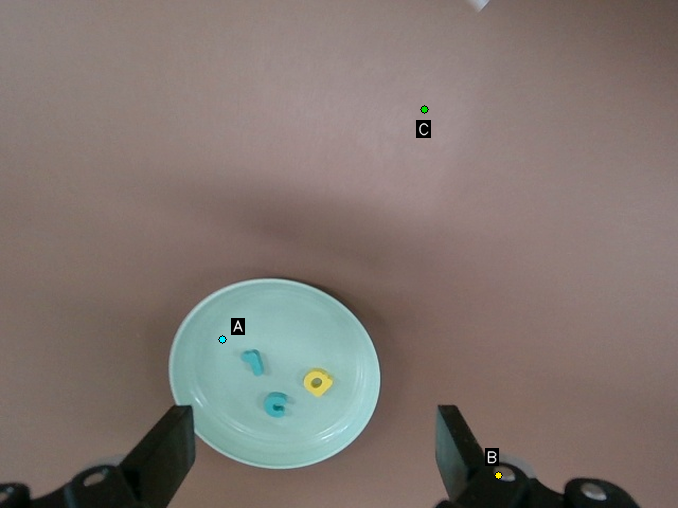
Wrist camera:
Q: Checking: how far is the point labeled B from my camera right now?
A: 10.2 centimeters
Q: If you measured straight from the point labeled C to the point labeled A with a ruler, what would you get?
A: 28.2 centimeters
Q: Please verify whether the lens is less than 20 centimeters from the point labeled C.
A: no
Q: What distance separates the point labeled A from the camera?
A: 39.7 centimeters
